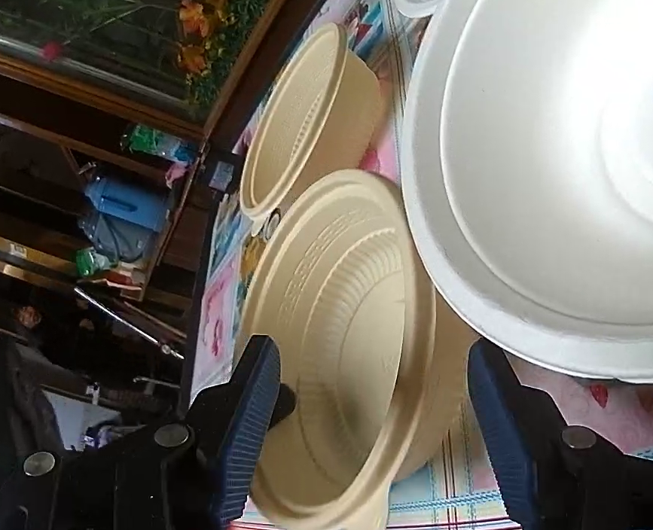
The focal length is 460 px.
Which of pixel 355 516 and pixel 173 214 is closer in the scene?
pixel 355 516

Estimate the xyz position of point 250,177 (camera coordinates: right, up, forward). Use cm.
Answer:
(-5.9, 6.6, 34.9)

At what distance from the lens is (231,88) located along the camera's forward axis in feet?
4.38

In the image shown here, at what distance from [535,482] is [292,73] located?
33.8 cm

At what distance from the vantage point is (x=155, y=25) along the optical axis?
1.22 metres

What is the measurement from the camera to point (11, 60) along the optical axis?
1.20m

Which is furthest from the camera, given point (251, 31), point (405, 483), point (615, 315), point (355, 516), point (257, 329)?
point (251, 31)

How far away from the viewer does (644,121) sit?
0.11 meters

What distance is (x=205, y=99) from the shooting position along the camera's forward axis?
4.726 ft

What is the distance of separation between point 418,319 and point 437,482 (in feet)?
0.24

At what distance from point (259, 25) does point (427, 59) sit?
1.21 meters

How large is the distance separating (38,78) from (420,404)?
5.430ft

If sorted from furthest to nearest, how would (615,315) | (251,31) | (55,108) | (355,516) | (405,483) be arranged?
(55,108)
(251,31)
(405,483)
(355,516)
(615,315)

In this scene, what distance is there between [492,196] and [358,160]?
0.16m

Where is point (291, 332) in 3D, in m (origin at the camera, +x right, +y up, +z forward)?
(-0.018, -0.034, 0.232)

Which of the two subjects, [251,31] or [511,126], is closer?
[511,126]

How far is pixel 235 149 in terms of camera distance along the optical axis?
68.5cm

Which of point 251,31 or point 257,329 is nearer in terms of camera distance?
point 257,329

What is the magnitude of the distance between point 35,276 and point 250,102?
5.423 feet

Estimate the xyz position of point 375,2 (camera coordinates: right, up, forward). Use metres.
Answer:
(0.038, 0.223, 0.350)

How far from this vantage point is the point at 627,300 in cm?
9.1

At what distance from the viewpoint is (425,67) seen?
0.442 feet

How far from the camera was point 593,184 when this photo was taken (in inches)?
4.81
